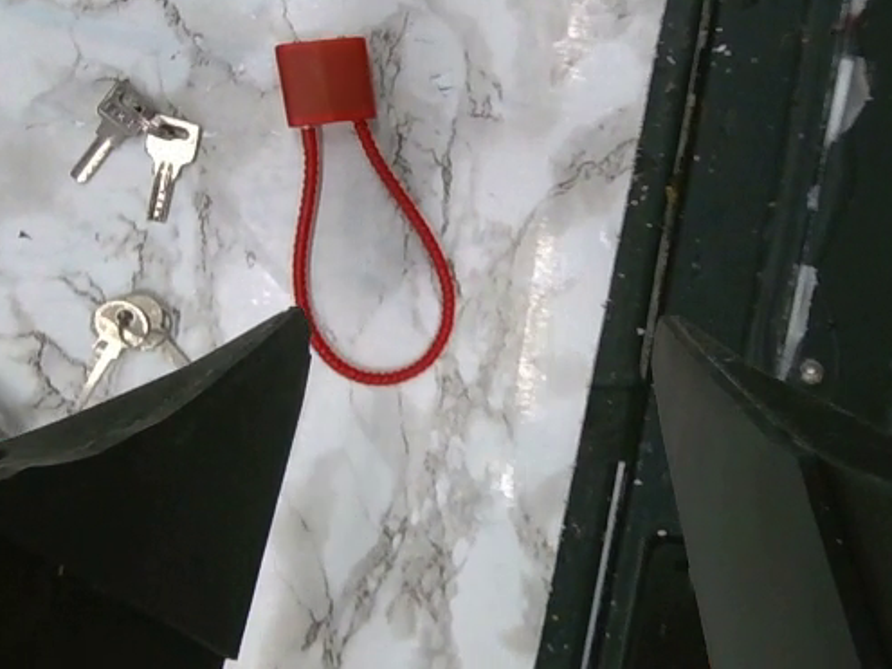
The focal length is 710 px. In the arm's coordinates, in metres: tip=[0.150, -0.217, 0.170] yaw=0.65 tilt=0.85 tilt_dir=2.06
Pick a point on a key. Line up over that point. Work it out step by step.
Key: pixel (128, 114)
Spot straight below the gripper: (436, 276)
Offset right in the picture ≈ -0.114 m
Offset up in the picture ≈ 0.064 m
Picture right, in the arm's axes = (cos(yaw), sin(yaw)) = (cos(0.65), sin(0.65)) = (0.796, 0.605)
Picture up, in the arm's axes = (-sin(yaw), cos(yaw)) = (-0.605, 0.796)
Move = offset right × picture right + offset up × picture up = -0.114 × (0.796, 0.605) + 0.064 × (-0.605, 0.796) = (-0.129, -0.018) m
Goal = tip + move = (0.150, -0.217) + (-0.129, -0.018) = (0.021, -0.235) m
Distance to move = √((-0.129)² + (-0.018)²) = 0.130 m
Lined up already (within 0.02 m)? 0.130 ≥ 0.02, so no
